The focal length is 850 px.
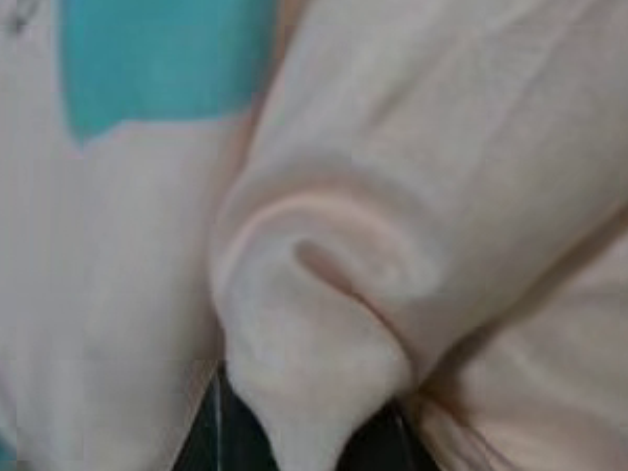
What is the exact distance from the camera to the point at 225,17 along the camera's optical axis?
0.308 feet

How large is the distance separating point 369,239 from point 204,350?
0.089ft

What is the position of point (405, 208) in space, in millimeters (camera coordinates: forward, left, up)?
(82, -9, 3)

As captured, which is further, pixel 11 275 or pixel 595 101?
pixel 11 275

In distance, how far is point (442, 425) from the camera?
88 mm

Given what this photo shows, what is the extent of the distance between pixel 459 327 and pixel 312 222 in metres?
0.02

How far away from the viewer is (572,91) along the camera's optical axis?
78mm

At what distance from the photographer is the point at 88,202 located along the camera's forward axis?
0.10m

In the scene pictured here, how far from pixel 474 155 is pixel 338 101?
0.047 feet

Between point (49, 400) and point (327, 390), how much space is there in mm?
47

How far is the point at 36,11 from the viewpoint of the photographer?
0.12m

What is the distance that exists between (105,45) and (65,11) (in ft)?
0.05

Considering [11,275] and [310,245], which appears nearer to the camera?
[310,245]

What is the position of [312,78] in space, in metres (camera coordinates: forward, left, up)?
(0.087, 0.000, 0.016)

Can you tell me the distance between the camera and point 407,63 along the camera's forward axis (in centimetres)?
8.2

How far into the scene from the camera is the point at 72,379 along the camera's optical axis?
10.3 centimetres

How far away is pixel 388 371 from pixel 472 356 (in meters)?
0.01

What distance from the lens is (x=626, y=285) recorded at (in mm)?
86

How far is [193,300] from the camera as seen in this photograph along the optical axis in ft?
0.31

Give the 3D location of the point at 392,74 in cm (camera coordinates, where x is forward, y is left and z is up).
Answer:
(8.3, -0.7, 1.6)
